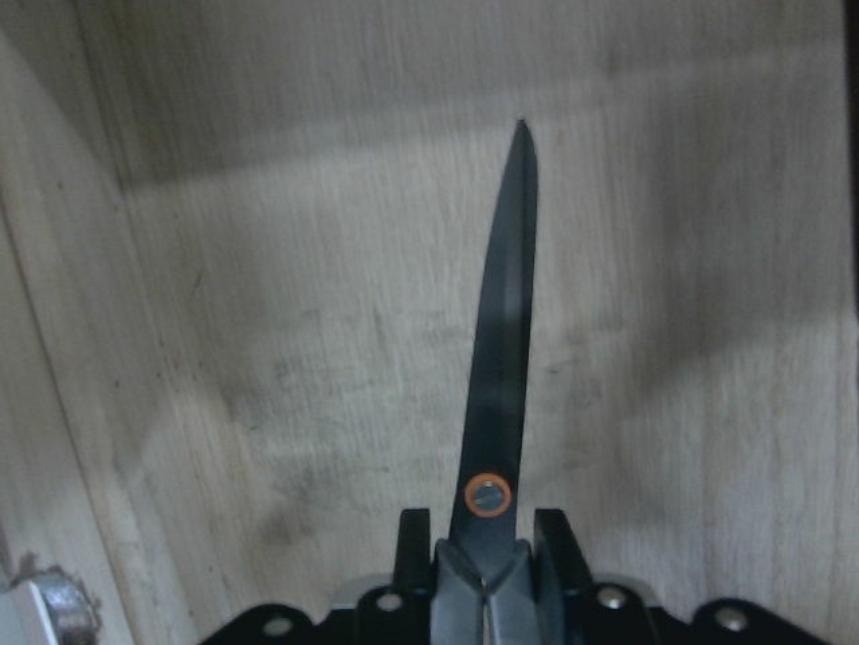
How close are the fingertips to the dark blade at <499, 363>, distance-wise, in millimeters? 53 millimeters from the fingertips.
